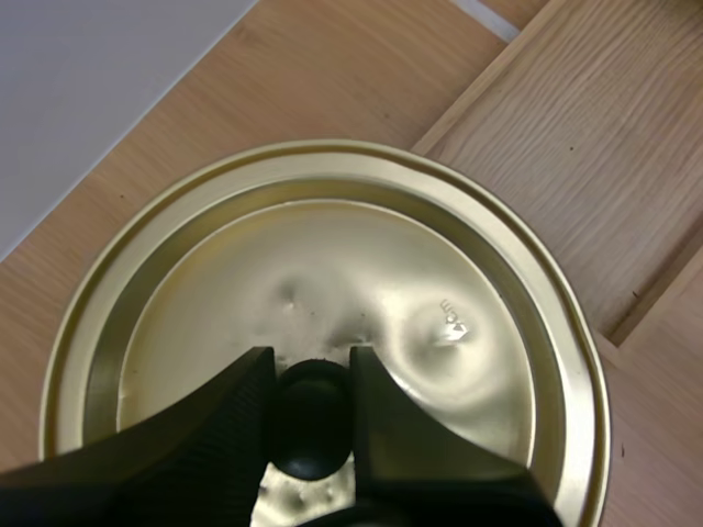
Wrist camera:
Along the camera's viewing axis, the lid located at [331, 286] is 0.15 m out.
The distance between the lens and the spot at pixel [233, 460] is 0.09 m.
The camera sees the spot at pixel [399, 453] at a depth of 0.07 m.
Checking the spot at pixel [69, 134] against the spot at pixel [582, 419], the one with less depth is the spot at pixel [582, 419].
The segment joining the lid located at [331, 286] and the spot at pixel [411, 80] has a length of 0.18 m.
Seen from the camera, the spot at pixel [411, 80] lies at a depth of 0.27 m.
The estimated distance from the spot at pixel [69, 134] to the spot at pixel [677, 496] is 0.42 m.
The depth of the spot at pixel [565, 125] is 0.26 m.
